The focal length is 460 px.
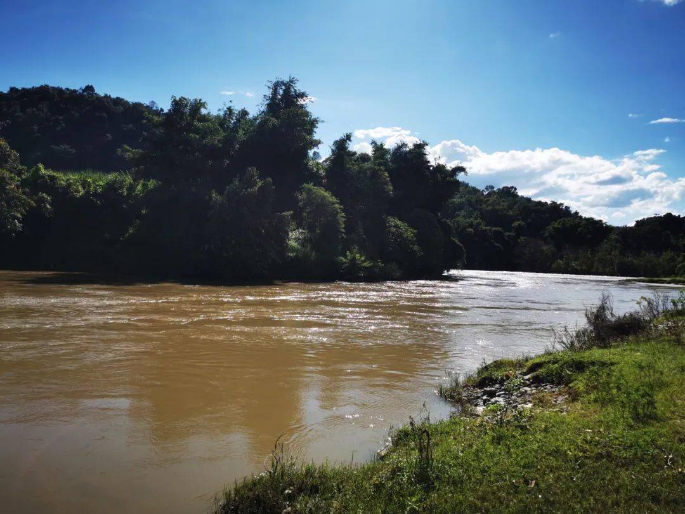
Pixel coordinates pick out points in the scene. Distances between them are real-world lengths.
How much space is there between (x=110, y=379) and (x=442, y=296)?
1992cm

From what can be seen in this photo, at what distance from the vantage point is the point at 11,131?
61.0 metres

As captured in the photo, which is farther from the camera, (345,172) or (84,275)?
(345,172)

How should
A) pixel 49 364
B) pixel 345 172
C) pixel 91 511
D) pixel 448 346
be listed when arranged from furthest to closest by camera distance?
pixel 345 172 > pixel 448 346 > pixel 49 364 > pixel 91 511

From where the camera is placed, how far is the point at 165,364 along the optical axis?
927 cm

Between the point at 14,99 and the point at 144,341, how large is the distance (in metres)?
75.4

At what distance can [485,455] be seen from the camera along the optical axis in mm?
4660

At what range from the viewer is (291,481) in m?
4.45

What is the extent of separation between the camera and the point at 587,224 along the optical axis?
65.1 m

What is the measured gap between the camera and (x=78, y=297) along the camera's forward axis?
1788 centimetres

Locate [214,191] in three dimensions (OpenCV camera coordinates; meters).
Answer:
(-8.49, -4.34, 30.42)

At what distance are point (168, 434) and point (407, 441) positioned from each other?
10.0 ft

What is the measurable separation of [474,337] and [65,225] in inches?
1238

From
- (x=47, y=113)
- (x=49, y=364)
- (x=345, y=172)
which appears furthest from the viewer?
(x=47, y=113)

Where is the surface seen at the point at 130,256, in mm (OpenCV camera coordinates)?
(-14483, -22, 31406)

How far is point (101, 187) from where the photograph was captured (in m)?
34.7

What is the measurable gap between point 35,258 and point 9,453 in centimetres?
3170

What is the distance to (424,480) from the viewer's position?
425cm

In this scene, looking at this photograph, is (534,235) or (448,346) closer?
(448,346)

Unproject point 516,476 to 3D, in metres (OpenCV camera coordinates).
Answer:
(1.60, 2.01, 4.22)

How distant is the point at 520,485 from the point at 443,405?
347 centimetres

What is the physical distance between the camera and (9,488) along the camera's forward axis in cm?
446

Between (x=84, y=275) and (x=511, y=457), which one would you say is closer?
(x=511, y=457)
